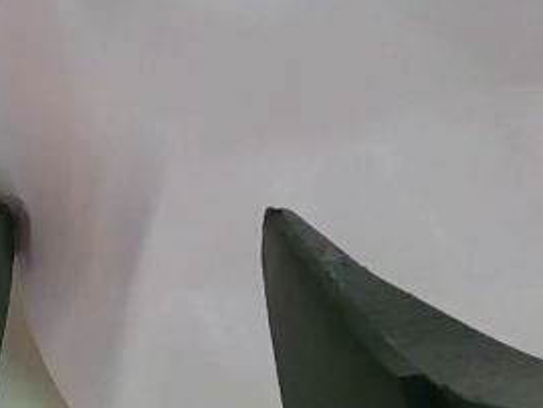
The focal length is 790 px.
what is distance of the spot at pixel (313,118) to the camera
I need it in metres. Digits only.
0.211
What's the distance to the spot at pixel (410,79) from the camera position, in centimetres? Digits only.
23.0
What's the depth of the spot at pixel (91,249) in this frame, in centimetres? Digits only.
18.1
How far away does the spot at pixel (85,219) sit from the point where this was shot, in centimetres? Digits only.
17.7
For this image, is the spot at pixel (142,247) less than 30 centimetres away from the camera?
yes
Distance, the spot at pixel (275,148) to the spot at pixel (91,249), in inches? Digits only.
2.2
